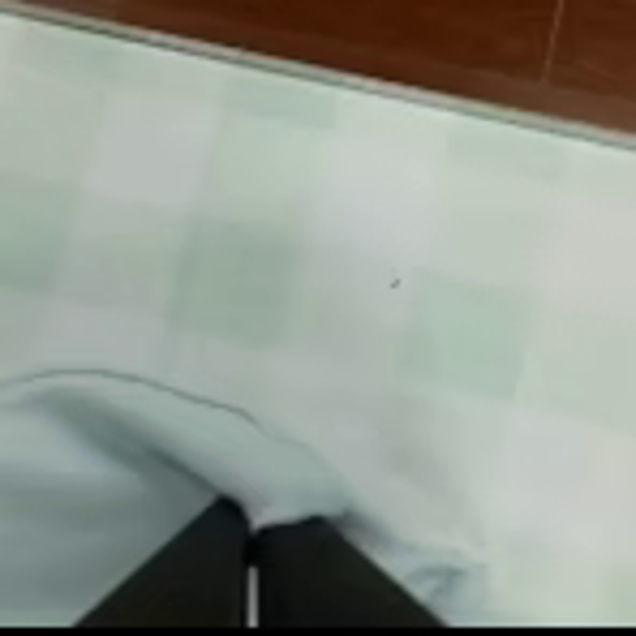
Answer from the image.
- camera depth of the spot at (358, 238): 13.4 inches.
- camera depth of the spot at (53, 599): 11.8 inches.
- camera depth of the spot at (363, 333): 13.1 inches.
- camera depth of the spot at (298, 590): 5.8 inches.
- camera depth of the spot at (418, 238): 13.4 inches.
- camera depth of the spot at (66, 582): 11.8 inches.
